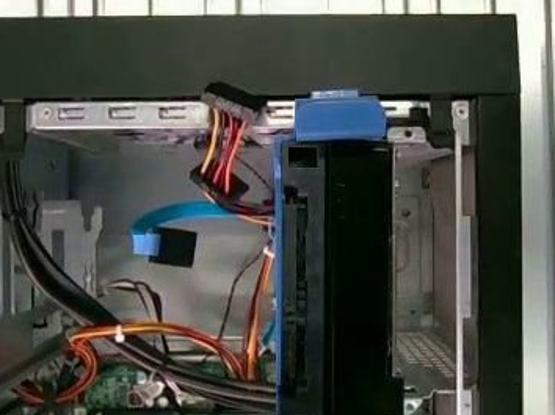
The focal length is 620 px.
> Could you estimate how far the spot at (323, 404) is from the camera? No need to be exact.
~124 millimetres.
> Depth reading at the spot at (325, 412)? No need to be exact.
~124 millimetres.
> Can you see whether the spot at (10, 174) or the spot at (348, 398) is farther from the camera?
The spot at (10, 174).
